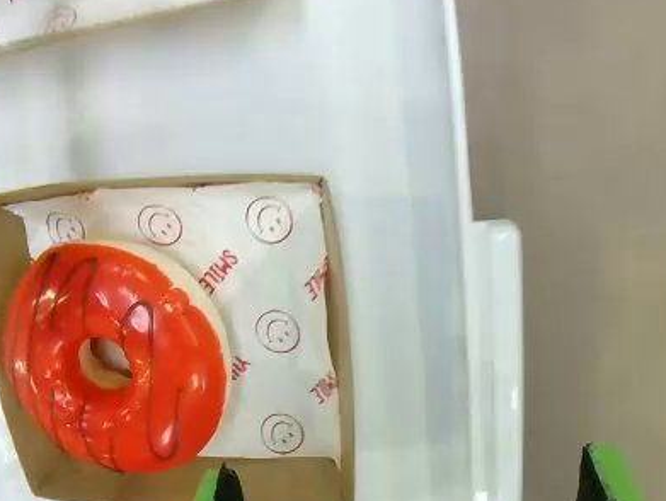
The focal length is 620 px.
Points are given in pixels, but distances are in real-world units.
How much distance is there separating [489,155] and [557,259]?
4.7 cm

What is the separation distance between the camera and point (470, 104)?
0.209 metres

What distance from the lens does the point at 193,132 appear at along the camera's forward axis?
0.194 metres

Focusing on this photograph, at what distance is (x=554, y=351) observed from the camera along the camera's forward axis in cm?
22.6

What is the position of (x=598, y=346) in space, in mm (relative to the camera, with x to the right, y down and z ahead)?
(105, 37, 227)

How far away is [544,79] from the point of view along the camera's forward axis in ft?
0.688

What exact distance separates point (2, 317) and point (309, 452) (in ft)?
0.390

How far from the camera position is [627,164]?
0.216 m

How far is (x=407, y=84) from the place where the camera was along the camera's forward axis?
0.637 ft

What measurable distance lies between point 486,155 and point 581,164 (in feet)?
0.124

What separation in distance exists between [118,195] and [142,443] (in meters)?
0.084

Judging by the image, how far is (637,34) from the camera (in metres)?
0.208

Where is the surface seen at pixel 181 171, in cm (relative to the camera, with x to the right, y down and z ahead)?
(-4.9, -2.6, 19.6)

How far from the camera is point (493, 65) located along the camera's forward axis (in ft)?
0.681
